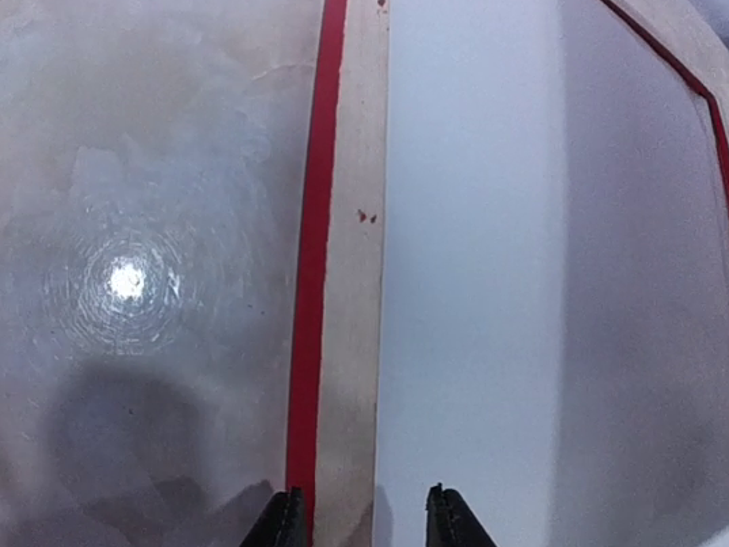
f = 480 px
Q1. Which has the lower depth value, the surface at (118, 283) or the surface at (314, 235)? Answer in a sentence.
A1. Comparing the surface at (118, 283) and the surface at (314, 235), the smaller distance from the camera belongs to the surface at (118, 283).

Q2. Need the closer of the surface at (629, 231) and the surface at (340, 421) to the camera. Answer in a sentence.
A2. The surface at (629, 231) and the surface at (340, 421) differ in depth, and the closer of them is the surface at (340, 421).

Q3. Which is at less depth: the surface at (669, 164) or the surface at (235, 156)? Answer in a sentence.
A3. In the comparison between the surface at (669, 164) and the surface at (235, 156), the closer to the camera is the surface at (235, 156).

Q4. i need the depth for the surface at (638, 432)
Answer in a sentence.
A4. The distance from the camera to the surface at (638, 432) is 187 millimeters.

